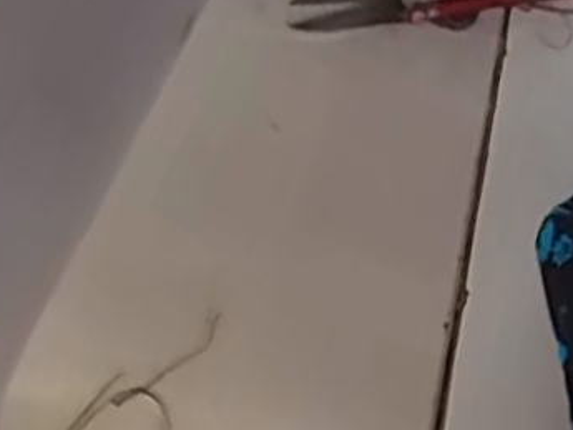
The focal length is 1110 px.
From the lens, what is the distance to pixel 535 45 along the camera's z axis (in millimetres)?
363

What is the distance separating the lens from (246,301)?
1.053 ft

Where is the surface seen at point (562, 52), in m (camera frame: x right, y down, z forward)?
(0.092, -0.054, 0.362)

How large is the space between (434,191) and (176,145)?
8.0 cm

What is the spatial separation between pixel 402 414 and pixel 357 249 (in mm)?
56

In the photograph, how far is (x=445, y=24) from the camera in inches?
14.54

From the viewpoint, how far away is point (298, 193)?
345 millimetres

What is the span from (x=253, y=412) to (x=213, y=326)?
30 mm

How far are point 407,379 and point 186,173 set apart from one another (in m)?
0.094

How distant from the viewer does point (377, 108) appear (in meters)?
0.361

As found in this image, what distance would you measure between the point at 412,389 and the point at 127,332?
0.261 ft

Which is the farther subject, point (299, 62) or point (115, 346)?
point (299, 62)

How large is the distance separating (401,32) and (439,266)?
8.9 cm

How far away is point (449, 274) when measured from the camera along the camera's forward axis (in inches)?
12.65

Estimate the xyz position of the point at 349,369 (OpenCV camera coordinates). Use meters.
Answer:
(0.017, 0.042, 0.307)

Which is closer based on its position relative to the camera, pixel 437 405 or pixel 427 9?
pixel 437 405

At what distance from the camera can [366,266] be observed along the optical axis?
331 mm

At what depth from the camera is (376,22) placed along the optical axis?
367 millimetres

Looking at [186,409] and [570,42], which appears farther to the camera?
[570,42]

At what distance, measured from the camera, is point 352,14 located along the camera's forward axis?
1.191 feet

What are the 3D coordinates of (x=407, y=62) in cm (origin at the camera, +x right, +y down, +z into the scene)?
(4.0, -5.1, 36.8)
